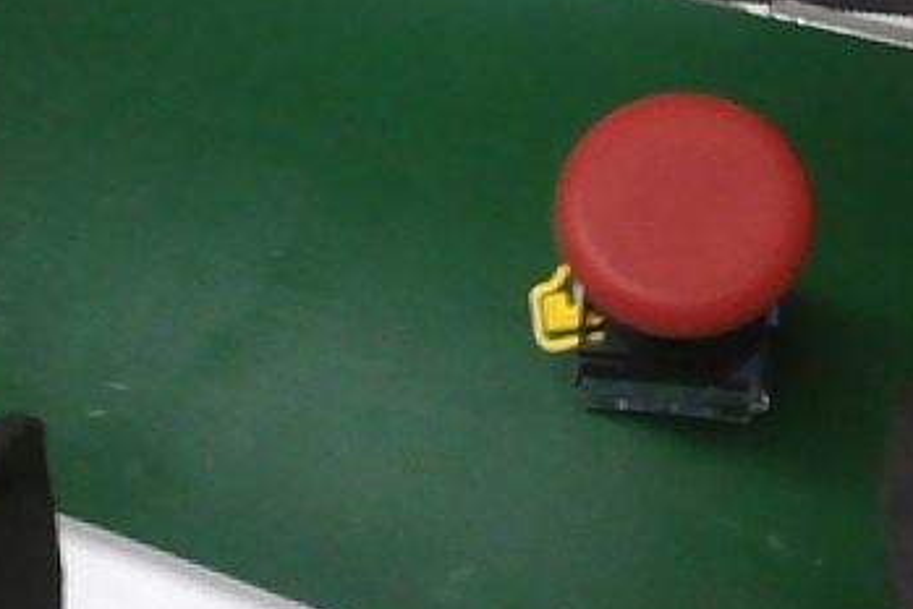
Is the red button narrow enough to fit in the gripper, which opens to 0.81 inches? Yes or no?

no

Is it left or right that the red button needs to move in order to be horizontally centred in the image?

left

